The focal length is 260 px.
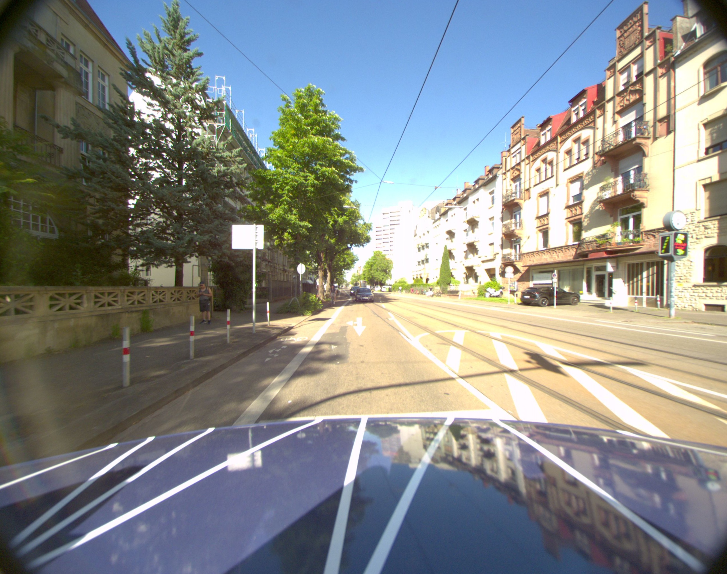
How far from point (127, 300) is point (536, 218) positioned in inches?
1255

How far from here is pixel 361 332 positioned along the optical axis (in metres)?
9.42

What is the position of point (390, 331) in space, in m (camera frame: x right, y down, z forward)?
(0.97, 1.55, 9.63)

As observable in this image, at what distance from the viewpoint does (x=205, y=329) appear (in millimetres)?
9326

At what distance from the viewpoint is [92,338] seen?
6.19m

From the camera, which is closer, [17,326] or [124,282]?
[17,326]

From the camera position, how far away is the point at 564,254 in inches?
906

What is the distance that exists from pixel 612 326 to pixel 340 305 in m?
16.9

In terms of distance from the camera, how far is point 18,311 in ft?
15.9

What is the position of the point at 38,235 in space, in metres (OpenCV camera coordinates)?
(-11.08, -1.85, 8.66)

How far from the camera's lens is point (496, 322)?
37.6 ft

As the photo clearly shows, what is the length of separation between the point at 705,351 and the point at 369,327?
963cm

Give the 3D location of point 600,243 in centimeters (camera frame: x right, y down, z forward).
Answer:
(1726, -336, 1867)

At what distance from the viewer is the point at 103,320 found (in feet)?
21.3

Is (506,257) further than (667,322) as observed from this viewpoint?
Yes

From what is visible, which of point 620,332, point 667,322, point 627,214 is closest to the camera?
point 620,332

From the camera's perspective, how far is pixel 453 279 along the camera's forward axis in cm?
3893

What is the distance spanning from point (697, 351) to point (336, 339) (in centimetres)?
979

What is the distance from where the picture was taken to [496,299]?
2571 cm

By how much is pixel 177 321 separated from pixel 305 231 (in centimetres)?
849

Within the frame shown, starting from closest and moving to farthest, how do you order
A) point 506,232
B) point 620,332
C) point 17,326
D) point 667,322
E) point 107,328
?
point 17,326, point 107,328, point 620,332, point 667,322, point 506,232

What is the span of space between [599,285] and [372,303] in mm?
21269

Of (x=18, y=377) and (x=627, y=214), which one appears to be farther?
(x=627, y=214)
